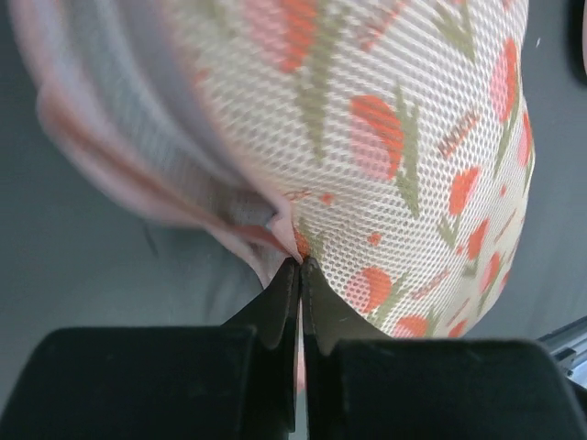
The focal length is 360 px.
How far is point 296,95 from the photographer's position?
0.11 m

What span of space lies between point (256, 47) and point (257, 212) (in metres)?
0.06

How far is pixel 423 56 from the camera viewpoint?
12.4cm

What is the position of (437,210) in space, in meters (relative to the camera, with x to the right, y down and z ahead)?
(0.062, -0.005, 0.158)

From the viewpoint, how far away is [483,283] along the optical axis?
21.8 cm

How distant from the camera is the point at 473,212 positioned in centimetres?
17.6

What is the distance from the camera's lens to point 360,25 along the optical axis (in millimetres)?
109

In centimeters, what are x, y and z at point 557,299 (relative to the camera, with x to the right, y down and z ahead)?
(32.5, 9.9, 44.4)

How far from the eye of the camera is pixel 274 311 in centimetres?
8.9

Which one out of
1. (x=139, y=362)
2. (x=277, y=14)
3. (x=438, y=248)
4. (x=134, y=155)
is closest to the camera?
(x=139, y=362)

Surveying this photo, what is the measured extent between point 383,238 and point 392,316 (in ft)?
0.16

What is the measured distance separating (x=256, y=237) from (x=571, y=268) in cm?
46.4

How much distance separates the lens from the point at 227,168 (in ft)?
0.38

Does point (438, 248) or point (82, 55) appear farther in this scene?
point (438, 248)

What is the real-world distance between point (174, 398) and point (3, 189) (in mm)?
120

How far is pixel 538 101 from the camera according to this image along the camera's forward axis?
10.57 inches

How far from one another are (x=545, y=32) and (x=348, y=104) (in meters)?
0.22

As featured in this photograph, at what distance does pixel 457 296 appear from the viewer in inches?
7.96

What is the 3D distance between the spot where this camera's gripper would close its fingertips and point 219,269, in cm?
4.1

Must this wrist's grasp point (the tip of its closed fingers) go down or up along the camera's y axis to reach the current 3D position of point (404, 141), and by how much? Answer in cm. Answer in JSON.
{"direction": "up", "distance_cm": 4.8}

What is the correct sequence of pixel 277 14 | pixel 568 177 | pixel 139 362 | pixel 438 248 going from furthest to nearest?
pixel 568 177 > pixel 438 248 > pixel 277 14 > pixel 139 362

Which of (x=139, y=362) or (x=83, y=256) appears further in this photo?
(x=83, y=256)

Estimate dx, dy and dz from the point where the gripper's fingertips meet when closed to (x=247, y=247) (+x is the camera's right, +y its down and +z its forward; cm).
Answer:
(-2.2, -0.8, 0.0)

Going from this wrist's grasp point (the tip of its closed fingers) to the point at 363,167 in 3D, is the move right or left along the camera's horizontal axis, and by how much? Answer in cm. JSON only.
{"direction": "right", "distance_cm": 2.2}

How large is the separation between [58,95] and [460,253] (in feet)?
0.60

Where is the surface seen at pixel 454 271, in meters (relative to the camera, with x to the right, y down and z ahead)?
(0.082, 0.027, 0.188)
